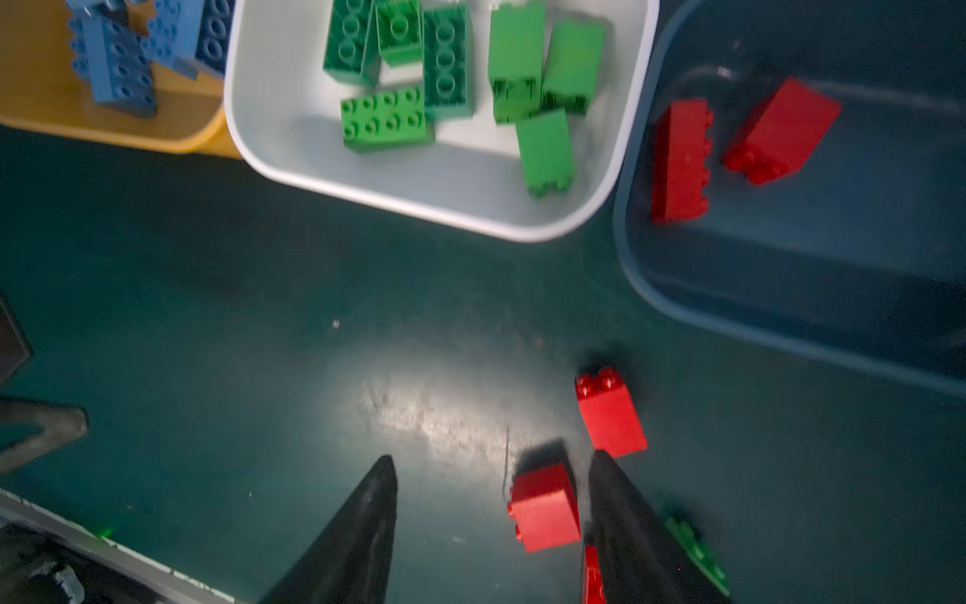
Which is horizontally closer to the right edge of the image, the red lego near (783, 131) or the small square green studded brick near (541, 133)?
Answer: the red lego
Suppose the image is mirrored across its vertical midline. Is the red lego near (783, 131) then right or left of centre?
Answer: left
